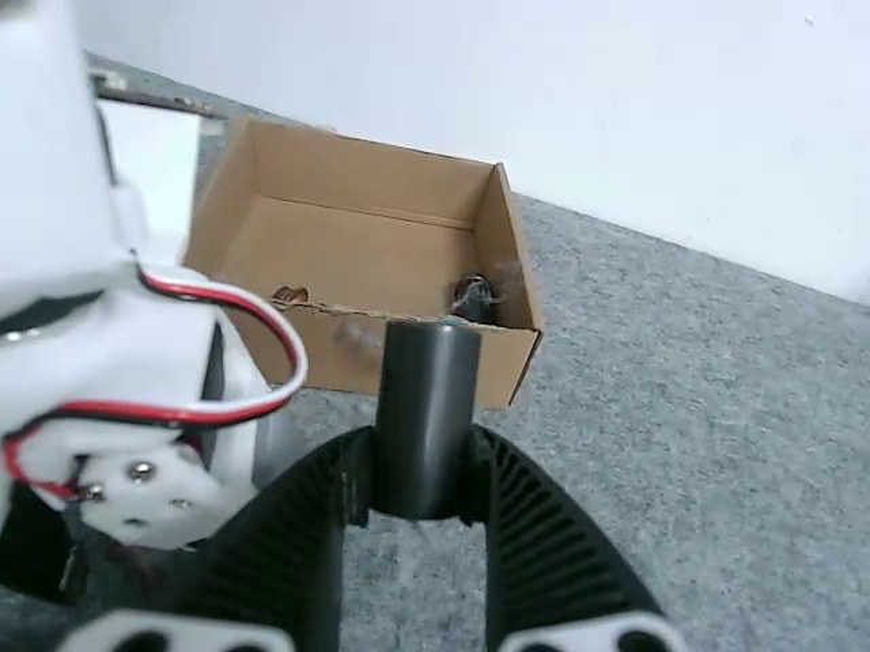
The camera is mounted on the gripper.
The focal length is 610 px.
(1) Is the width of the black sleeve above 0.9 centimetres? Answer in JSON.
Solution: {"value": true}
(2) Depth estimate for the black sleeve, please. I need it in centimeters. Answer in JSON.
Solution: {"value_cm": 12.2}
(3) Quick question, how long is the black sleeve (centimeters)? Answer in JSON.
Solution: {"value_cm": 3.9}
